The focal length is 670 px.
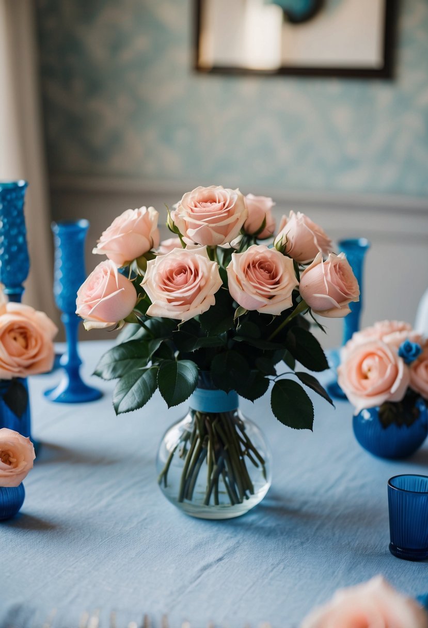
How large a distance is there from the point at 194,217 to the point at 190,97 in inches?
82.6

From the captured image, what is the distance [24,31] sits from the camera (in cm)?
256

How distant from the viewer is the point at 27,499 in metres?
0.98

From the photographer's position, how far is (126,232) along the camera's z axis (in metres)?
0.87

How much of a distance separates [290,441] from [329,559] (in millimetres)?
370

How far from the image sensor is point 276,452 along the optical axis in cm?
117

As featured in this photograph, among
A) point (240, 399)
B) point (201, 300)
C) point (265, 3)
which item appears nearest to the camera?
point (201, 300)

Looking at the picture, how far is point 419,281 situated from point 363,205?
0.41 metres

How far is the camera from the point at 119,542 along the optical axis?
0.87 meters

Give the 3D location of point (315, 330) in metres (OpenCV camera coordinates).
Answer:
(0.43, 0.07, 2.85)

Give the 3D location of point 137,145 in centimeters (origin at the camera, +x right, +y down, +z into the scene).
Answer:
(-32, -71, 282)

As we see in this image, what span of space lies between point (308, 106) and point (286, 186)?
1.09ft

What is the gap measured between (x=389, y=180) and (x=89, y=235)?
1296mm

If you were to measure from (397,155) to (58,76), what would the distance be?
1439 mm

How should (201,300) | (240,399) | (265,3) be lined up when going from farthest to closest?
(265,3), (240,399), (201,300)

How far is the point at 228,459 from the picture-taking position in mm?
919

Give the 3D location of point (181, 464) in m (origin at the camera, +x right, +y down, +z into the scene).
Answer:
(-0.04, 0.21, 0.93)

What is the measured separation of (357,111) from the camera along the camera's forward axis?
2725 millimetres

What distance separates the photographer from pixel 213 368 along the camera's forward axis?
2.76 ft

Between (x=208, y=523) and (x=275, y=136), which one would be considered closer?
(x=208, y=523)

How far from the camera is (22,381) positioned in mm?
1062

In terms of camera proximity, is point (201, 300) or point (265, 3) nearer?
point (201, 300)

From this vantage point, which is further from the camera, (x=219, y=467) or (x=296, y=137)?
(x=296, y=137)
